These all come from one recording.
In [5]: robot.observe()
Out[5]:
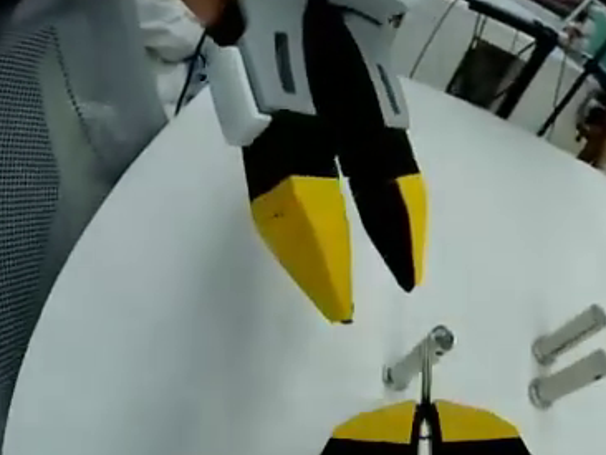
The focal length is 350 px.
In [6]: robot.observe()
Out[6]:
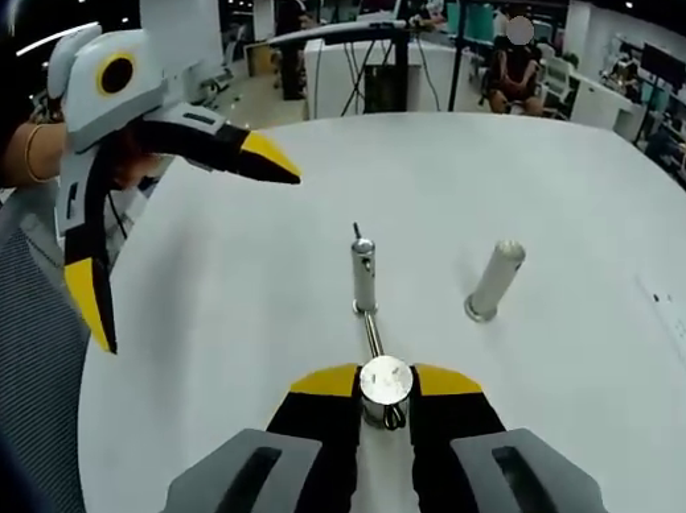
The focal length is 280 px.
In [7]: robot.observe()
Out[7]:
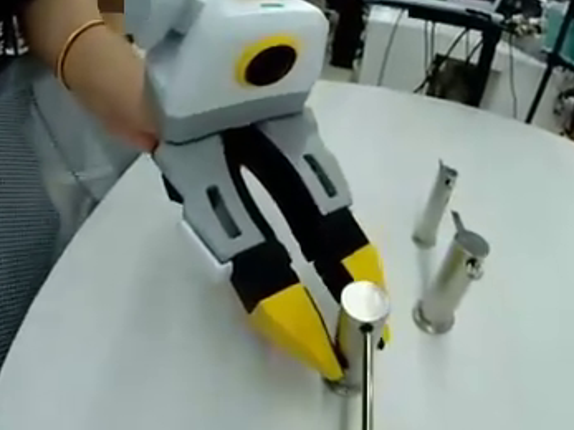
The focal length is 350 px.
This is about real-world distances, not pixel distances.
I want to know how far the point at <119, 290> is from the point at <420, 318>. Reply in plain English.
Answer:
Taking depth into account, the point at <119, 290> and the point at <420, 318> are 19.5cm apart.
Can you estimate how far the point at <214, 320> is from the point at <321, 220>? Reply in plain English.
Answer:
The point at <214, 320> lies at a distance from the point at <321, 220> of about 8.8cm.
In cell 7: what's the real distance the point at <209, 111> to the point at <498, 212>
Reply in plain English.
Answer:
Going straight from the point at <209, 111> to the point at <498, 212> covers 27.3cm.
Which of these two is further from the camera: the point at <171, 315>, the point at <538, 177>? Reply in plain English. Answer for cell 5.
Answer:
Between the point at <538, 177> and the point at <171, 315>, the one that lies farther from the camera is the point at <538, 177>.
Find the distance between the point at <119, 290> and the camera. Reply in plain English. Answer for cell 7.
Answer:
The distance between the lens and the point at <119, 290> is 21.3cm.
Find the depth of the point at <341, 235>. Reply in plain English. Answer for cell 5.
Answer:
The depth of the point at <341, 235> is 11.0cm.
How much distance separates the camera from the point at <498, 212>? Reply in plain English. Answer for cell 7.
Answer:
The point at <498, 212> has a depth from the camera of 28.6cm.
